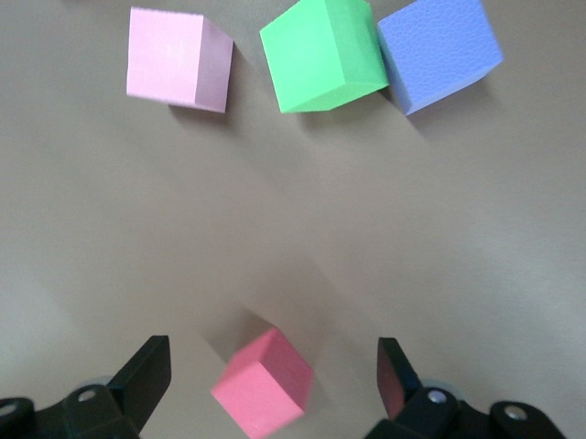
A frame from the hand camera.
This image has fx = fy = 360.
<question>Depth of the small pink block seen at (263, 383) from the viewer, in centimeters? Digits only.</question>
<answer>30.0</answer>
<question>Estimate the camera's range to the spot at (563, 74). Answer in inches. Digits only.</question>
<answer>10.6</answer>
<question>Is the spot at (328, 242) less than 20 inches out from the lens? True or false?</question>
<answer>true</answer>
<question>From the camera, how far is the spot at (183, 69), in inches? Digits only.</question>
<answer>10.5</answer>
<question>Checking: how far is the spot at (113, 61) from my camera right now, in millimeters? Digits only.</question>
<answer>339</answer>
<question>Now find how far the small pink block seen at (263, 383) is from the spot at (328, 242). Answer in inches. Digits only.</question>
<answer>5.3</answer>
